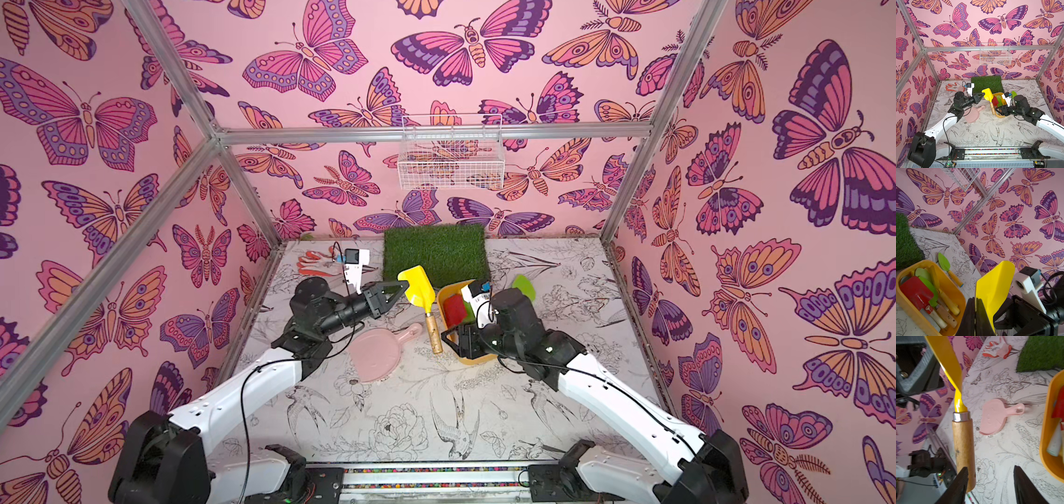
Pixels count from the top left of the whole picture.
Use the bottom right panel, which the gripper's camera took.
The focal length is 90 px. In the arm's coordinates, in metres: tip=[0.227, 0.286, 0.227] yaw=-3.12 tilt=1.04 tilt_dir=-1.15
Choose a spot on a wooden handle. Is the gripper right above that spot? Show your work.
Wooden handle: pixel (963, 446)
Where the gripper would land: (1035, 470)
Error right in the image ≈ -0.022 m
Error up in the image ≈ 0.021 m
Image right, in the arm's axes = (cos(yaw), sin(yaw)) = (cos(-3.12), sin(-3.12)) = (-1.000, -0.022)
Image up, in the arm's axes = (-sin(yaw), cos(yaw)) = (0.022, -1.000)
Move = error right × image right + error up × image up = -0.022 × (-1.000, -0.022) + 0.021 × (0.022, -1.000) = (0.022, -0.021) m
Target = tip + move = (0.227, 0.286) + (0.022, -0.021) = (0.249, 0.265) m
Distance to move = √(0.022² + (-0.021)²) = 0.030 m
Lined up (within 0.02 m)? 0.030 ≥ 0.02, so no
